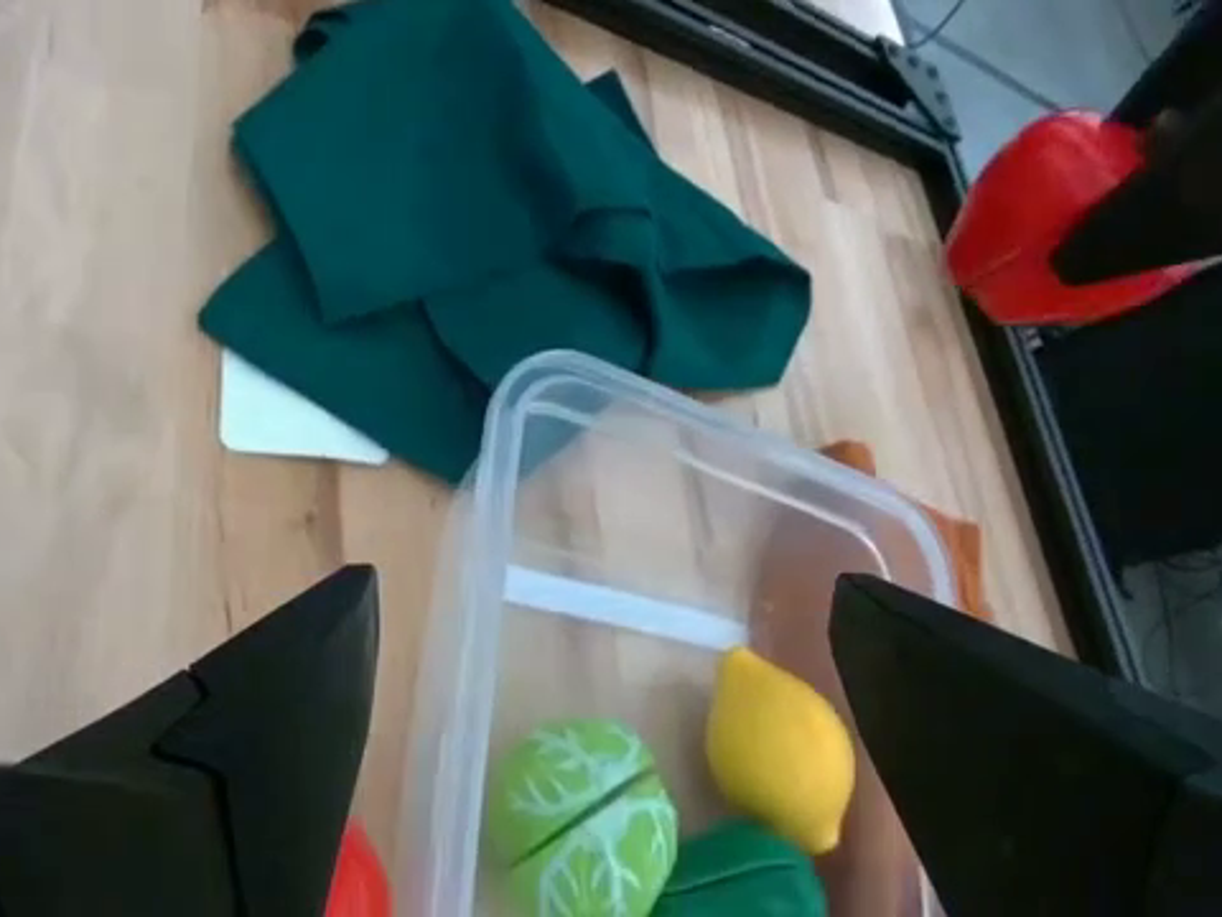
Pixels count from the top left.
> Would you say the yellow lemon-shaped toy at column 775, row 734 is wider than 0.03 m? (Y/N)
Y
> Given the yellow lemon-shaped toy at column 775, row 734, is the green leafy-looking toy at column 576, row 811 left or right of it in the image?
left
